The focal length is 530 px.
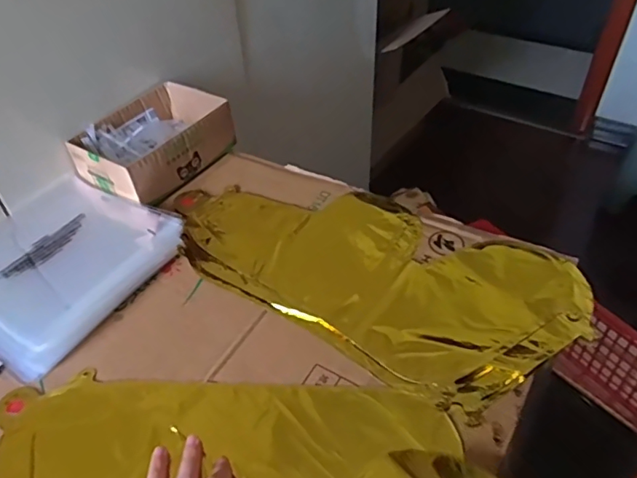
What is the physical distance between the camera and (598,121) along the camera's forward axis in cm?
215.4

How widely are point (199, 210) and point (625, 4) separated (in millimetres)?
1658

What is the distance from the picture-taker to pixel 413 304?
0.544m

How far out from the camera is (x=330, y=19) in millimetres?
2401

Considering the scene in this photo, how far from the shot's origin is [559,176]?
1.982 m

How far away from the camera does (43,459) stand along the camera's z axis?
435 millimetres

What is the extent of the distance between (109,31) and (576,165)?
1.731 m

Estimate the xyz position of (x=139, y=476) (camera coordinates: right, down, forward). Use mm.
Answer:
(-147, 194, 427)

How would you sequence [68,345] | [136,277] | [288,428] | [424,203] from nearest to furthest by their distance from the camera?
[288,428] → [68,345] → [136,277] → [424,203]

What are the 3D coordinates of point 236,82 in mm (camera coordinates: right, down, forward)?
(-140, -267, 903)

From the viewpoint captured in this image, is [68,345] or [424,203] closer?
[68,345]

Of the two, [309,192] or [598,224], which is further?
[598,224]

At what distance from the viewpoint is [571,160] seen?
1.966m

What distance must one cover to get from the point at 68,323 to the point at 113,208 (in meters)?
0.177

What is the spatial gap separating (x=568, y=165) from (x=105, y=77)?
5.604 feet

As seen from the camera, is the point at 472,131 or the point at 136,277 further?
the point at 472,131

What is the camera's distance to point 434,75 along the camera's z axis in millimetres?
1955

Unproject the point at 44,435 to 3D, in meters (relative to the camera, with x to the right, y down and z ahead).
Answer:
(-0.241, 0.173, 0.451)

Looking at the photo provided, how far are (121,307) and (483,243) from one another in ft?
1.311

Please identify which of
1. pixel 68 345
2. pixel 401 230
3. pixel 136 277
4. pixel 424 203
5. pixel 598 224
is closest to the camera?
pixel 68 345

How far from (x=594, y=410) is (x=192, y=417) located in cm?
58.9

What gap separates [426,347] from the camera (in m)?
0.507

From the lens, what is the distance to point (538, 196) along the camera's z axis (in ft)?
6.612
